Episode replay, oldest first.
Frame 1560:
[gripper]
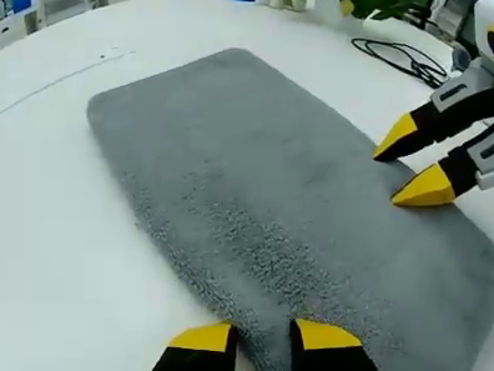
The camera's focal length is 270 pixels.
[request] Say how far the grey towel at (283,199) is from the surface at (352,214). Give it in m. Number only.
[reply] 0.046
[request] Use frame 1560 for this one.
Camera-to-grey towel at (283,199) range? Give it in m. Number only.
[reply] 0.162
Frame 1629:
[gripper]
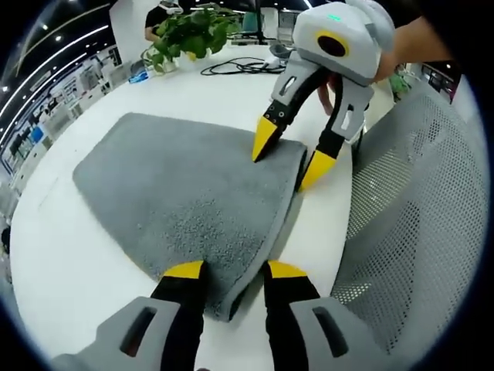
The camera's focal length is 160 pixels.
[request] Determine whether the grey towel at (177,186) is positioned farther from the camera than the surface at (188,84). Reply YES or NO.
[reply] NO
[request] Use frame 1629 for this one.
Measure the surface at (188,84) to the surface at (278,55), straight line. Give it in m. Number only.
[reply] 0.380
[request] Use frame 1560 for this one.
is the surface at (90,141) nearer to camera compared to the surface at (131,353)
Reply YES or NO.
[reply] NO
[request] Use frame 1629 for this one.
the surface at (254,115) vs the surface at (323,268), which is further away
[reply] surface at (254,115)
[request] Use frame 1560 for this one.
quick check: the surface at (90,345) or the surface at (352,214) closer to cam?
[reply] surface at (90,345)
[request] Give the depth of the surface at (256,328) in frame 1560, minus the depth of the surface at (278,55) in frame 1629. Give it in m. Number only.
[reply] -0.362
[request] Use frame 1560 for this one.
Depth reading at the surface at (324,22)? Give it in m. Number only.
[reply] 0.561
